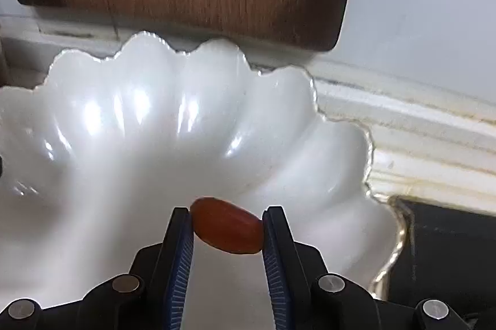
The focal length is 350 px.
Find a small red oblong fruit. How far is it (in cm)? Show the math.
Pixel: (223, 225)
Edge pixels: (217, 248), (235, 206)
Size in pixels = √((235 - 217)² + (248 - 206)²) = 46 px
True size ≈ 1.6 cm
Depth = focal length × true size / size in pixels = 350 × 1.6 / 46 = 12.2 cm
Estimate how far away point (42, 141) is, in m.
0.239
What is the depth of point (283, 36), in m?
0.206
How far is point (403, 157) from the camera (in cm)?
26.5
